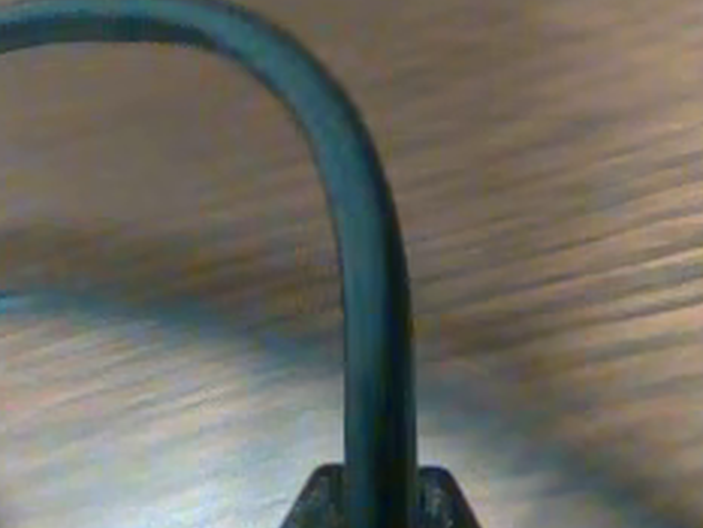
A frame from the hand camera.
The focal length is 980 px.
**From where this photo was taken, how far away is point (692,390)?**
11.8 cm

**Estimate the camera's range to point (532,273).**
12.4 cm

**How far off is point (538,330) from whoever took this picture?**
12.5 cm

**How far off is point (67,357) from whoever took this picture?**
16.2 cm

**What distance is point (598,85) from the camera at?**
11.5 cm

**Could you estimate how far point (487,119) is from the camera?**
12.2 cm

